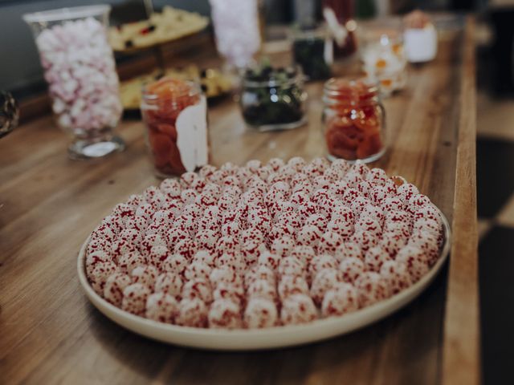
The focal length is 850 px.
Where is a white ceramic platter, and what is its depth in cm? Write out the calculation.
Location: (260, 334)
Opposite edges: (109, 318), (427, 285)
Apparent size = sqrt((427 - 109)^2 + (318 - 285)^2) = 320 px
Actual size: about 29.2 cm
Depth = focal length * actual size / apparent size = 850 * 29.2 / 320 = 77.6 cm
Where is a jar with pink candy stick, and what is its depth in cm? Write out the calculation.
Location: (79, 76)
Opposite edges: (63, 9), (99, 156)
Apparent size = sqrt((99 - 63)^2 + (156 - 9)^2) = 151 px
Actual size: about 21.6 cm
Depth = focal length * actual size / apparent size = 850 * 21.6 / 151 = 121.6 cm
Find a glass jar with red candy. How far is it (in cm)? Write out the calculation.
Location: (175, 125)
Opposite edges: (169, 76), (181, 173)
Apparent size = sqrt((181 - 169)^2 + (173 - 76)^2) = 98 px
Actual size: about 12.8 cm
Depth = focal length * actual size / apparent size = 850 * 12.8 / 98 = 111.0 cm
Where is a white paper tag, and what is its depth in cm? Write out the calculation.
Location: (193, 135)
Opposite edges: (191, 170), (200, 96)
Apparent size = sqrt((200 - 191)^2 + (170 - 96)^2) = 75 px
Actual size: about 9.8 cm
Depth = focal length * actual size / apparent size = 850 * 9.8 / 75 = 111.1 cm
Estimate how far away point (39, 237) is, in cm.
101.3
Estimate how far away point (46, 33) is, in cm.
119.1
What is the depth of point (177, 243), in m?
0.884
